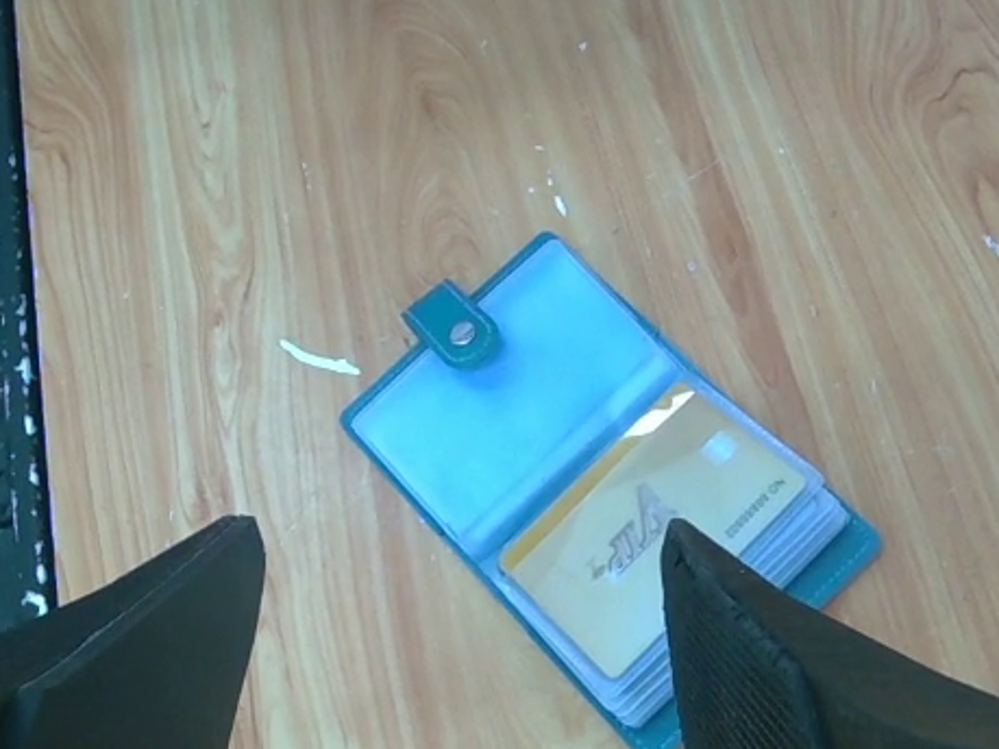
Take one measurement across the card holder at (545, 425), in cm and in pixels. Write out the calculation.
True span ≈ 9.9 cm
Edge pixels: (486, 584), (701, 375)
Apparent span = √((701 − 486)² + (584 − 375)²) = 300 px
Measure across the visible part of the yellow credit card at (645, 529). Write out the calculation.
True span ≈ 8.5 cm
Edge pixels: (555, 619), (745, 430)
Apparent span = √((745 − 555)² + (619 − 430)²) = 268 px
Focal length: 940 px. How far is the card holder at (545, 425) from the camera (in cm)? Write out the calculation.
Depth = focal length × true span ÷ apparent span = 940 × 9.9 ÷ 300 = 31.0 cm
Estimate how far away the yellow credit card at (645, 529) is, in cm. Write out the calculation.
Depth = focal length × true span ÷ apparent span = 940 × 8.5 ÷ 268 = 29.8 cm
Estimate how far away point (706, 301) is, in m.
0.332
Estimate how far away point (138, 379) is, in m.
0.357
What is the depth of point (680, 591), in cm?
12.9
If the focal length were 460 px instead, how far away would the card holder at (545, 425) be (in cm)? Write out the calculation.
Depth = focal length × true span ÷ apparent span = 460 × 9.9 ÷ 300 = 15.2 cm
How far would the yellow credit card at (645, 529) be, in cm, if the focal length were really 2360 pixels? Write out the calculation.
Depth = focal length × true span ÷ apparent span = 2360 × 8.5 ÷ 268 = 74.9 cm
